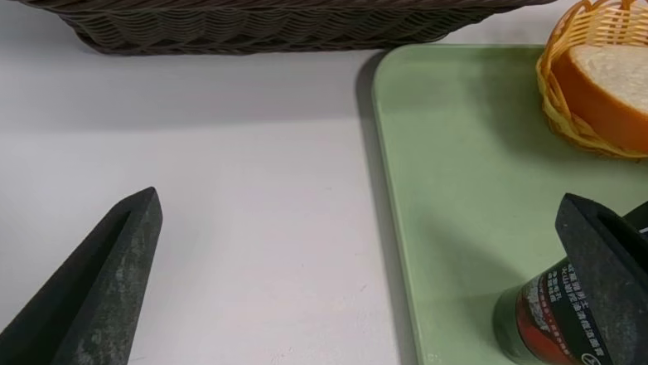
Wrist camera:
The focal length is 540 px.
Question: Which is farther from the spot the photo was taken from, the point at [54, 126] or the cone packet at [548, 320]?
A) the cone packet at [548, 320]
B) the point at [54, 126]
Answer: B

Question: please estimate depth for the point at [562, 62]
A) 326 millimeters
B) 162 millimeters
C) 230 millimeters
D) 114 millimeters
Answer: A

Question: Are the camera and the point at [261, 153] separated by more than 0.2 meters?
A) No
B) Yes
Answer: B

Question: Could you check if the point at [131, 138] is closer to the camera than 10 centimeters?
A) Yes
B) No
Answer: B

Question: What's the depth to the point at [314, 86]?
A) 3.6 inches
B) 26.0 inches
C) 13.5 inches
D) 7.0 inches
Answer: C

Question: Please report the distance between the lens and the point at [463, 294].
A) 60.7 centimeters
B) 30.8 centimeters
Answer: B

